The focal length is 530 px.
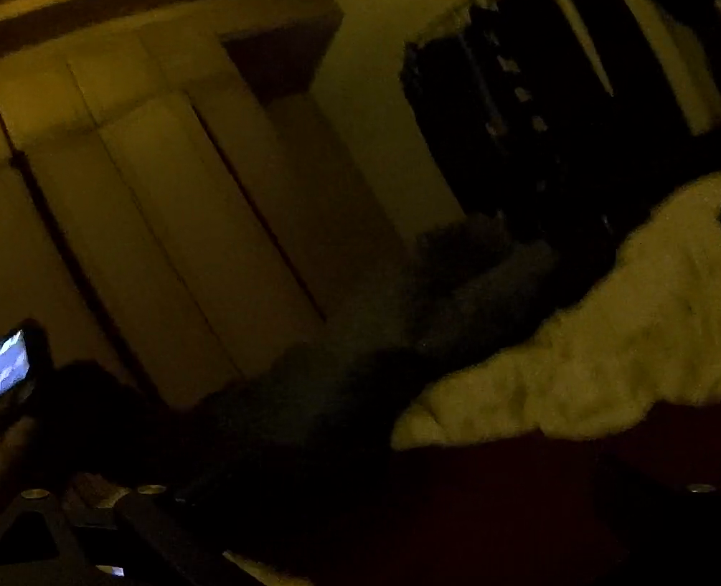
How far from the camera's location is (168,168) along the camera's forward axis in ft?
6.729

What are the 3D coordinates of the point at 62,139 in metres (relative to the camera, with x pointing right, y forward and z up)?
(-1.187, 1.823, 0.611)

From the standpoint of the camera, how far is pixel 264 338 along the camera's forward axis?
206.3 cm

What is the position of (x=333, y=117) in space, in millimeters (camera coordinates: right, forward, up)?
(-183, 3271, 1102)

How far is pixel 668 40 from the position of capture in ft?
5.262

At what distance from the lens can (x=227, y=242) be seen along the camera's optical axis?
210.1 cm

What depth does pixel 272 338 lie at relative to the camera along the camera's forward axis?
6.836 feet

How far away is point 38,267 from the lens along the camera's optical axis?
5.409 ft

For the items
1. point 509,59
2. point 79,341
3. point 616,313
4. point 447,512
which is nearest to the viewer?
point 447,512

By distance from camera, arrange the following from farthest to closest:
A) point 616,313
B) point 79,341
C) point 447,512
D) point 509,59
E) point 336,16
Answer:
point 336,16 > point 509,59 > point 79,341 > point 616,313 > point 447,512

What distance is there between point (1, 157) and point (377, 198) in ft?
7.062

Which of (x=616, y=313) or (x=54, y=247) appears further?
(x=54, y=247)

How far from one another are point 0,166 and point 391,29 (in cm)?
207.8

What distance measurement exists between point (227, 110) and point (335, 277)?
924mm

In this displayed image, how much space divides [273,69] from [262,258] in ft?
4.627

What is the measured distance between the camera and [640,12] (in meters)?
1.637

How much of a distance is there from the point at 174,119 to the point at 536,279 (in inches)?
71.77

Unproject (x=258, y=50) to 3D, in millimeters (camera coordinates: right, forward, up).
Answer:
(-582, 2700, 1323)

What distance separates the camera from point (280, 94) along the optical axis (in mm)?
3174

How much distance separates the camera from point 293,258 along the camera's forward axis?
2265 mm

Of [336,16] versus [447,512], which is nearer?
[447,512]

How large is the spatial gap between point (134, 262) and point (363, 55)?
1841 mm
